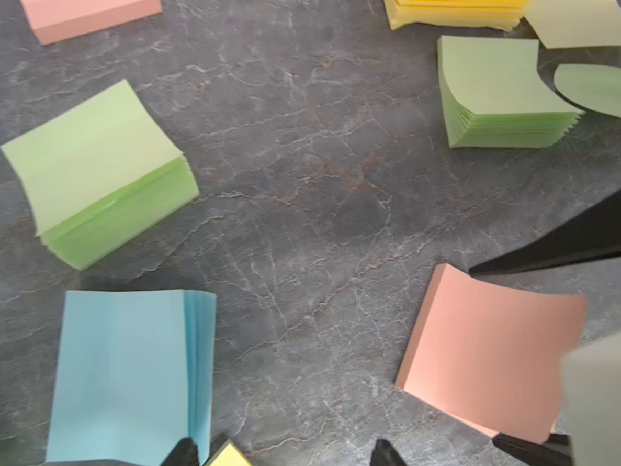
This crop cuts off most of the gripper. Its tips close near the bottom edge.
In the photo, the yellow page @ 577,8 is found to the right of the gripper.
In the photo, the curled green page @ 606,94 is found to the right of the gripper.
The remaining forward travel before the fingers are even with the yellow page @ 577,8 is 26.9 cm.
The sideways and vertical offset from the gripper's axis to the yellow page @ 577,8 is 23.7 cm to the right and 13.0 cm up.
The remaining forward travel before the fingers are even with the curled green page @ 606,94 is 23.1 cm.
